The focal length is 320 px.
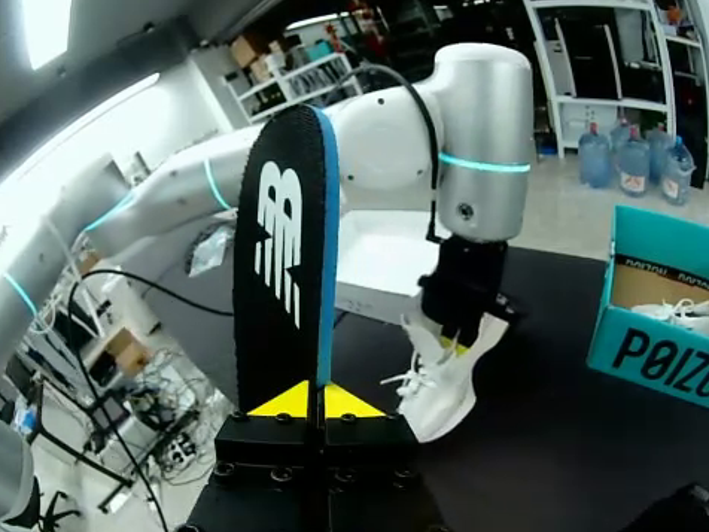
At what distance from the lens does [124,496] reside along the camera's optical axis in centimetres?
118.2

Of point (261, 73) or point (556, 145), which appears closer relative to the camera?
point (556, 145)

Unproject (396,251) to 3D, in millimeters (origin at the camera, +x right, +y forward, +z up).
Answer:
(120, 887, 42)

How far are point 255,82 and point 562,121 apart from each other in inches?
177.46

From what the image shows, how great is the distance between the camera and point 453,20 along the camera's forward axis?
12.765 ft

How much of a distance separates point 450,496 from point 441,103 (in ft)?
1.668

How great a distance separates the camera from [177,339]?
3.140ft

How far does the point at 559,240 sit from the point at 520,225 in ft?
5.832

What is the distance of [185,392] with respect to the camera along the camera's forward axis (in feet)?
5.645

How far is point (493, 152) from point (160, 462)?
2.153 m

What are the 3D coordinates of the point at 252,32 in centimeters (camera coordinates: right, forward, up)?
(-143.0, 365.5, 359.0)

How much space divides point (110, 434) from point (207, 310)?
124.4 centimetres

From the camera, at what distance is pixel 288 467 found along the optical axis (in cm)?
7.1

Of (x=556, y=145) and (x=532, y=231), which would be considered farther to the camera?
(x=556, y=145)

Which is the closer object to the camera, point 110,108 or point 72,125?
point 72,125

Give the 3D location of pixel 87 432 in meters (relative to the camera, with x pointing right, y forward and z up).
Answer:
(-1.687, 1.264, -1.092)

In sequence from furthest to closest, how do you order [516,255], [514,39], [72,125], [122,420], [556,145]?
[72,125], [556,145], [514,39], [122,420], [516,255]

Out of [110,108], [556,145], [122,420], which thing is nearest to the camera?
[122,420]

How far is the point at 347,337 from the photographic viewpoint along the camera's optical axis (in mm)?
709

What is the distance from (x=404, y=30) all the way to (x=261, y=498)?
6.106 metres

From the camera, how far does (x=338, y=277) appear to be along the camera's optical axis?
89.4 cm

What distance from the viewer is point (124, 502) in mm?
1147

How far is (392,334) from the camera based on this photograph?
669mm
